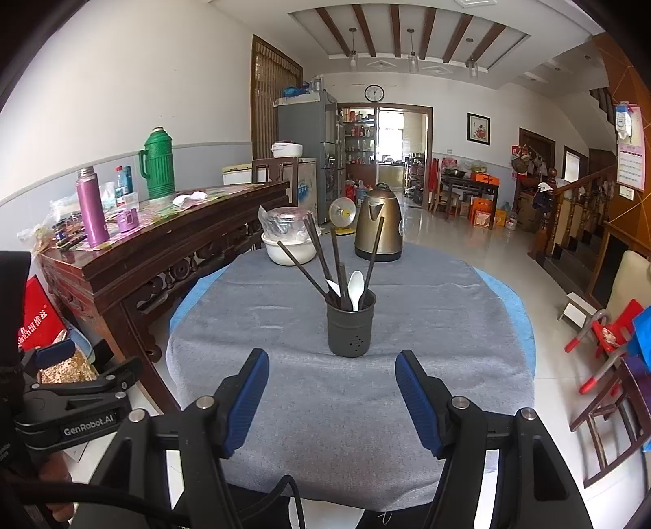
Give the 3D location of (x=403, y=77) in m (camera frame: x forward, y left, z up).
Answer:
(3.210, -1.343, 3.775)

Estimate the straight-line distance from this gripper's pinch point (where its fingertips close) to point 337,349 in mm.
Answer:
296

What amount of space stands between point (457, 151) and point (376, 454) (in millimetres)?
4897

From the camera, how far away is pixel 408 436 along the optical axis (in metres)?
0.271

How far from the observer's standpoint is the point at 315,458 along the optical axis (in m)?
0.254

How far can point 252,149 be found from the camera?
237.8cm

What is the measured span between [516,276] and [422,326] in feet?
7.401

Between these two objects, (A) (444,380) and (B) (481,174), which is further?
(B) (481,174)

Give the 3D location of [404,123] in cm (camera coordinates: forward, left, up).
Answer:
(385.4, -141.6, 307.7)

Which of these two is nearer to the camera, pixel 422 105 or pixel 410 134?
pixel 422 105

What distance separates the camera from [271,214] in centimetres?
68.8

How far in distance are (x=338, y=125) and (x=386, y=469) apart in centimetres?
428.5

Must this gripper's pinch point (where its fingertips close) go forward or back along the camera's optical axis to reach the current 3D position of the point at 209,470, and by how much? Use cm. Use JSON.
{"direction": "back", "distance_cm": 7.9}

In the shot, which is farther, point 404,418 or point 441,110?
point 441,110

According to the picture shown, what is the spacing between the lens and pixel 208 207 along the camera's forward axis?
2.172ft

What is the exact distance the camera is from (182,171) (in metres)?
1.538

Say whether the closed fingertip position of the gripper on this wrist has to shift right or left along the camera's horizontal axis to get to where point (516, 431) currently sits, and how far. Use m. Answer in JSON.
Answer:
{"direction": "right", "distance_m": 0.064}

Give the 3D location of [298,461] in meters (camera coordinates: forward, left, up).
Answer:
(0.252, 0.038, -0.214)

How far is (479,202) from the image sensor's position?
11.459 feet

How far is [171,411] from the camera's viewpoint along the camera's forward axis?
56.7 cm

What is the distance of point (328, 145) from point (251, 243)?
8.550 feet

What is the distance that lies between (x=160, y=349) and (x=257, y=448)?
447 mm

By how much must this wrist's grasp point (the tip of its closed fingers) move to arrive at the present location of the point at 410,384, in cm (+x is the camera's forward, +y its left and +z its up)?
(-3.1, -3.4, -0.6)

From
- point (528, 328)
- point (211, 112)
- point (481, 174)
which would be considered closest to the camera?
point (528, 328)

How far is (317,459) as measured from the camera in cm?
25.3

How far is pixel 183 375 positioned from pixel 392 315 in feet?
1.410

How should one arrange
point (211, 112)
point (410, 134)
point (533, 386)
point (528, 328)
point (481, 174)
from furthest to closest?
point (410, 134) > point (481, 174) > point (211, 112) > point (528, 328) > point (533, 386)
